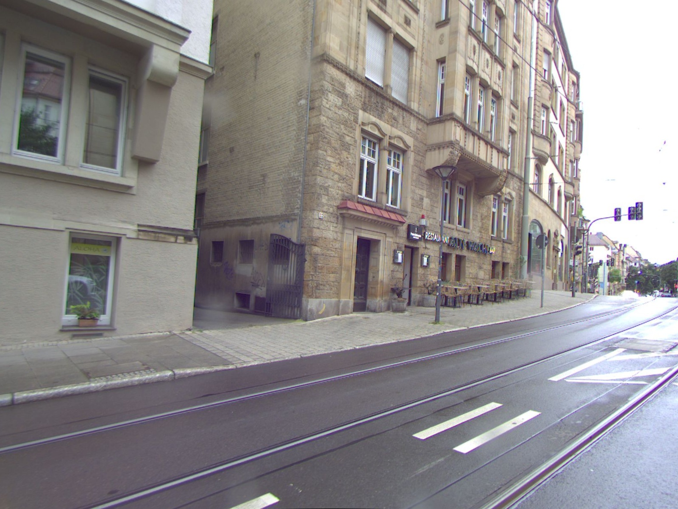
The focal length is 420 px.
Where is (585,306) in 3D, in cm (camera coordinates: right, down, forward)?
(991, 200, 1680)

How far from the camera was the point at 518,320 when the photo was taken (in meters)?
12.5

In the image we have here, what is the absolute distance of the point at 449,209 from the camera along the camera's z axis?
17479mm

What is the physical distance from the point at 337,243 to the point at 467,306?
5936mm

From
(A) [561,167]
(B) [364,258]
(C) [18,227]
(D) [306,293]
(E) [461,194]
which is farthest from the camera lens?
(A) [561,167]

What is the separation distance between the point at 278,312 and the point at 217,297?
3686 mm

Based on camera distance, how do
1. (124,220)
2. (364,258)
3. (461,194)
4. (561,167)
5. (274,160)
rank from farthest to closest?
(561,167), (461,194), (364,258), (274,160), (124,220)

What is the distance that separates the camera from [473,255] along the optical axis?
19001 mm

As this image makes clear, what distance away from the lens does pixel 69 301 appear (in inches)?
316

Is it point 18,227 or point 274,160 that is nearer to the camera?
point 18,227

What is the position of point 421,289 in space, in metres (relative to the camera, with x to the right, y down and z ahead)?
(3.10, 1.24, 15.68)

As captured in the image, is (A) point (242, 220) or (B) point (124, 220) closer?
(B) point (124, 220)

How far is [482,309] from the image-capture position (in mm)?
14336

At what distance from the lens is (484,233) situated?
65.2ft

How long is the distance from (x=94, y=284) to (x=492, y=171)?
1588 cm

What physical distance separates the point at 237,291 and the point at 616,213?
100ft

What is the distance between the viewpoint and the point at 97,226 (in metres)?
7.78

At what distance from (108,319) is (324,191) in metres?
6.15

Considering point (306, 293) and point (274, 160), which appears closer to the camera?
point (306, 293)

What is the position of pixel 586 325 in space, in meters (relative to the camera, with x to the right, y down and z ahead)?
(6.48, 1.79, 10.97)

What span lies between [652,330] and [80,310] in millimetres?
12623

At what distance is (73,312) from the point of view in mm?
7862

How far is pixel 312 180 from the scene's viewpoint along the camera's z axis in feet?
37.5
